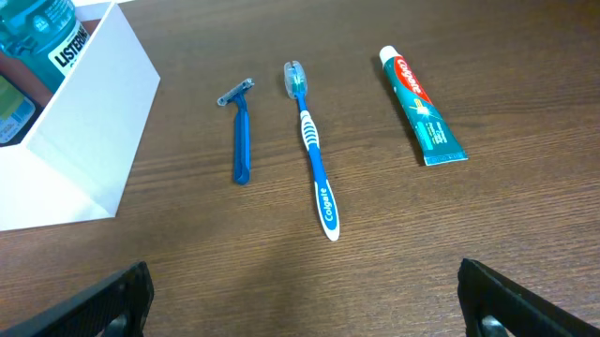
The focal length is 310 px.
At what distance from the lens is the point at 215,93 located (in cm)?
34.0

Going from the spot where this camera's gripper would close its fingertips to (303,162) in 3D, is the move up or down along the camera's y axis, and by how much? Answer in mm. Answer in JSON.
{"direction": "up", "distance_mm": 39}

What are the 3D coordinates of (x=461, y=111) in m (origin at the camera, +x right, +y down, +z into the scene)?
(0.150, -0.051, 0.277)

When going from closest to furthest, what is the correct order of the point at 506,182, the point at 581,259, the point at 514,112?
the point at 581,259
the point at 506,182
the point at 514,112

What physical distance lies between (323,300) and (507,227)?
5.35 inches

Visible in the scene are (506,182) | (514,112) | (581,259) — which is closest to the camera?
(581,259)

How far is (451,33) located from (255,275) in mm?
341

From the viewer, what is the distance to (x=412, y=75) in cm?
29.0

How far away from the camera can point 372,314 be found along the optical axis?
188 millimetres

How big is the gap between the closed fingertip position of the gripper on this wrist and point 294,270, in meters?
0.12

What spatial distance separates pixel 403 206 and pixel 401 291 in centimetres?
6.3

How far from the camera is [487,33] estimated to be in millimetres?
341

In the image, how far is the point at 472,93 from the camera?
0.29m

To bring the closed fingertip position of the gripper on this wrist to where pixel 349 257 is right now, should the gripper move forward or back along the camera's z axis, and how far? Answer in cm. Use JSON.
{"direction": "forward", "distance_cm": 11.6}

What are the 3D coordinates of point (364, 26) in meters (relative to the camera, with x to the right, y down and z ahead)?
(0.085, -0.178, 0.383)

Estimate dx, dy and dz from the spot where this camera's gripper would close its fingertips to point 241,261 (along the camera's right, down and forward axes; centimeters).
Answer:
(-4.0, 3.3, 12.4)

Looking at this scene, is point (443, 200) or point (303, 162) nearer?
point (443, 200)

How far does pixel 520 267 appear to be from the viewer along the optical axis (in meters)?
0.19

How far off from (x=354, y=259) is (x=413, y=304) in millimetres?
45

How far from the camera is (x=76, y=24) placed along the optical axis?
24.8cm

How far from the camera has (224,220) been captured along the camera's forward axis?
241 mm

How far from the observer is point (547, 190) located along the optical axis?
0.724ft

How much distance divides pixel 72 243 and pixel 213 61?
249mm

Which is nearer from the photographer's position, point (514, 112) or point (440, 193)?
point (440, 193)

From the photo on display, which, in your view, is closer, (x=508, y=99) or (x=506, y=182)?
(x=506, y=182)

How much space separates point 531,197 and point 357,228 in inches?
5.05

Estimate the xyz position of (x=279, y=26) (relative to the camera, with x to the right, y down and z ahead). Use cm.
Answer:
(-2.4, -19.0, 40.9)
